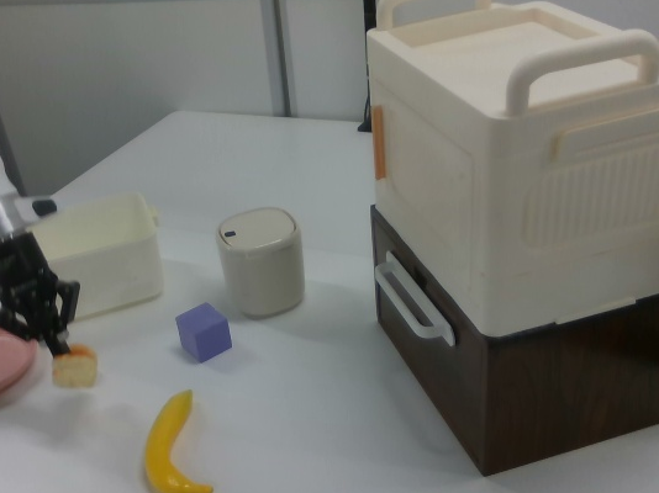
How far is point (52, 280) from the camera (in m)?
0.999
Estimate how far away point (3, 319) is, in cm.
101.7
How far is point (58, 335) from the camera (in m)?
1.018
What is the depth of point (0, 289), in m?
1.010
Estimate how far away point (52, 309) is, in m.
1.016
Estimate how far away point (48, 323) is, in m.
1.010
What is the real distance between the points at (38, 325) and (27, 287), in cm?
5.4
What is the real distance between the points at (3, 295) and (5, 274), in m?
0.048
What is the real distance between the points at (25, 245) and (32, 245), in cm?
1.3
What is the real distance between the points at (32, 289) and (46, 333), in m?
0.066
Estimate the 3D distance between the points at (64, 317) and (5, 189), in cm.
18.5
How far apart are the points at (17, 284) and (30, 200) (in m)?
0.113
